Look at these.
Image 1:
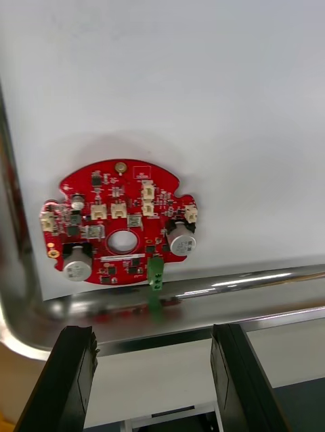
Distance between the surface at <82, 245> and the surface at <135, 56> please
~10.9cm

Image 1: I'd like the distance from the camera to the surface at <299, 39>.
~14.9cm

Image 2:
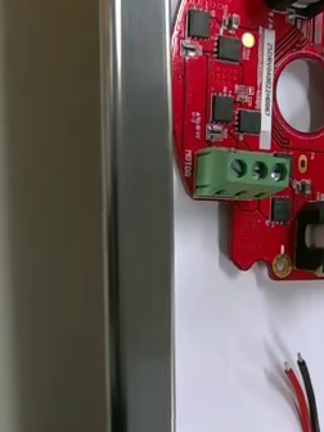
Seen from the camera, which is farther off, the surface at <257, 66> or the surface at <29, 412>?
the surface at <257, 66>

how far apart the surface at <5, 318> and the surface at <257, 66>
~10.2cm

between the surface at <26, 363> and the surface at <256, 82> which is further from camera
the surface at <256, 82>

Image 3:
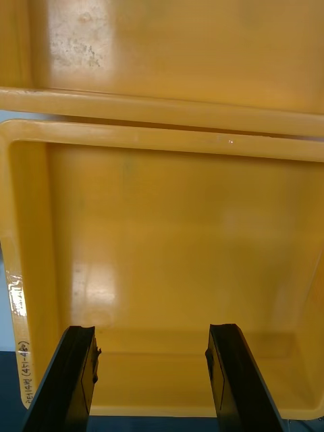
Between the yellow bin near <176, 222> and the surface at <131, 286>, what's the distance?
~9.4cm

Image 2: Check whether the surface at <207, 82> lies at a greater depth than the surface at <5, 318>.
yes

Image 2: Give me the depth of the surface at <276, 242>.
~16.0cm

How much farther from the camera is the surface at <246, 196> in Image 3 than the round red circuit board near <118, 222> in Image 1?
11.7cm

